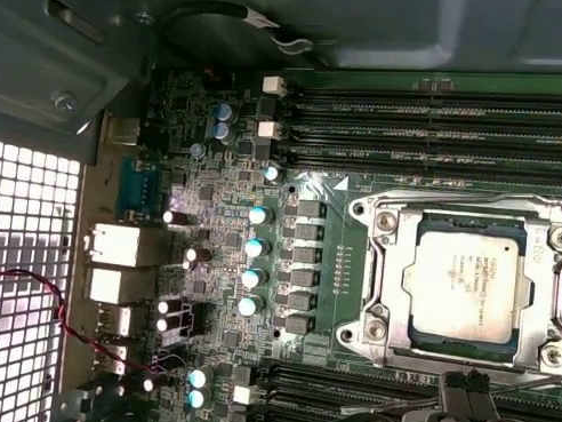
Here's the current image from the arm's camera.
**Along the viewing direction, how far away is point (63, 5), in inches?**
5.8 in

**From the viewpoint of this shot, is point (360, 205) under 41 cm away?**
yes

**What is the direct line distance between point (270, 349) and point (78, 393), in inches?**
3.4 in

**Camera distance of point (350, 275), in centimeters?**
19.7 cm

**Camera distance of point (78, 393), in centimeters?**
20.4 cm

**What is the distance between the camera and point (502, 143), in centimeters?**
18.1 cm

